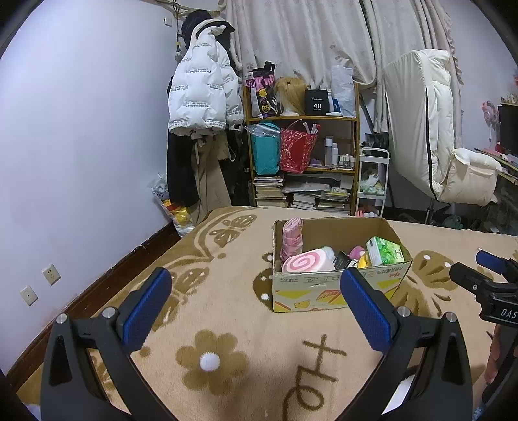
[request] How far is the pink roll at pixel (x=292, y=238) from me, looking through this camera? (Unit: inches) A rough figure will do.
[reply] Around 13 inches.
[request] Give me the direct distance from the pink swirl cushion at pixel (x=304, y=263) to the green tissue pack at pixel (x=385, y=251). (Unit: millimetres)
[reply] Around 139 millimetres.
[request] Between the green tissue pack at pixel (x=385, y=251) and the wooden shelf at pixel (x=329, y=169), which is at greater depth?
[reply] The wooden shelf.
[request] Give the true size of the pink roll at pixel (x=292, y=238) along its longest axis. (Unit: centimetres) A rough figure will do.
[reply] Around 7 centimetres.
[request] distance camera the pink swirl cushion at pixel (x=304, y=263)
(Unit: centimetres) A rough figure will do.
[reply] Around 30 centimetres.
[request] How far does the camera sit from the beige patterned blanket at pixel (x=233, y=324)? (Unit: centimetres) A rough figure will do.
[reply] Around 31 centimetres.
